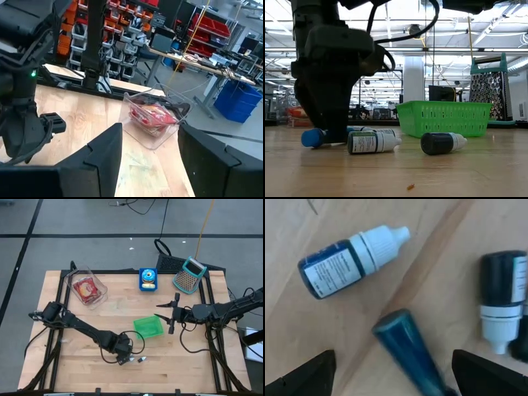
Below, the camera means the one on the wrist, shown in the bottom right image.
Input: In the wrist camera's image, what's the vertical gap between the white cap seen at (x=380, y=247) and the gripper's pointing direction? (Unit: inches)
Output: Up 2.1 in
Input: How much should the hand move in the plane normal to the approach direction to point right at the black bottle seen at (x=503, y=291)? (Unit: inches)
Output: Right 1.9 in; up 1.4 in
Input: How far must the arm move sideways so the gripper is aligned with the white cap seen at (x=380, y=247)? (Unit: inches)
Output: Left 0.3 in
